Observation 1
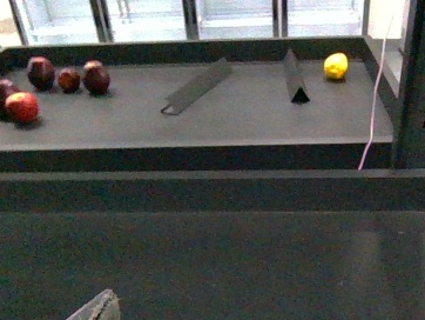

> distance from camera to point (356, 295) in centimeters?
62.3 cm
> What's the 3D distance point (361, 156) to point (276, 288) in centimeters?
36.1 cm
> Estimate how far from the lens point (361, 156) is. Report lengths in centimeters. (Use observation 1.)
88.6 cm
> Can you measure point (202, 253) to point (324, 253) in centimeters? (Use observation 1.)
19.3 cm
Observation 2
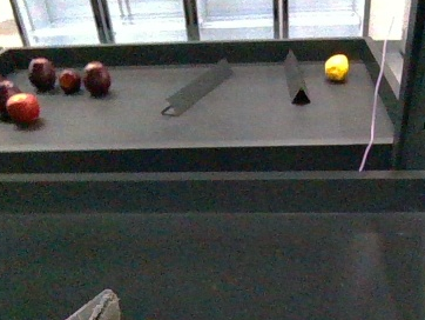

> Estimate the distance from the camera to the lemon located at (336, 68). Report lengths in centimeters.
137.7 cm
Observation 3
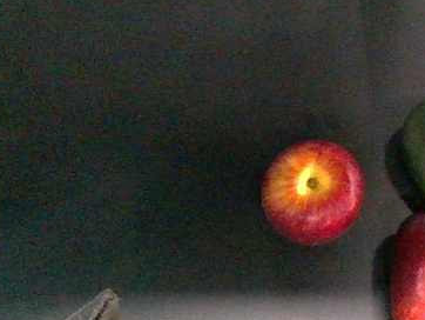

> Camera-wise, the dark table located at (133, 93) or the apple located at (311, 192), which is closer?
the apple
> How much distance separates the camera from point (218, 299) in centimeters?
37.4 cm
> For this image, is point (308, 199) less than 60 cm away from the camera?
yes
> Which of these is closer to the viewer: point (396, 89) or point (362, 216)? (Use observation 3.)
point (362, 216)
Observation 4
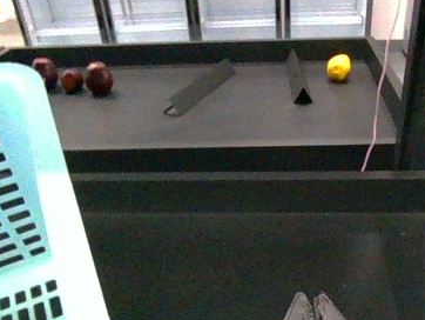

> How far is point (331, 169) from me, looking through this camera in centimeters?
90.4 cm
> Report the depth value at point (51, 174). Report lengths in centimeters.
27.4 cm
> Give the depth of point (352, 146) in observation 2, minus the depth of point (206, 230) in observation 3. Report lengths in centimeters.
47.8 cm
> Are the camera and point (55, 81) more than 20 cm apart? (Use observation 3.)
yes
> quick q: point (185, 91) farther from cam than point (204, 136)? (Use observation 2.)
yes
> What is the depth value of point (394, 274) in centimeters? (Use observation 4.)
65.5 cm
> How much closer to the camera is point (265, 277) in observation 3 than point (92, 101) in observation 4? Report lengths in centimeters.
100.6 cm
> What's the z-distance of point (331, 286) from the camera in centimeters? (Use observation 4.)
64.8 cm
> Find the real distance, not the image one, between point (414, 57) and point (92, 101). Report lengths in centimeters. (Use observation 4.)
92.9 cm
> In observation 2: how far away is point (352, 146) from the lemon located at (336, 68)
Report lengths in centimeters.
56.0 cm
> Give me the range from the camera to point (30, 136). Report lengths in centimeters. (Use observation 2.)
120.6 cm
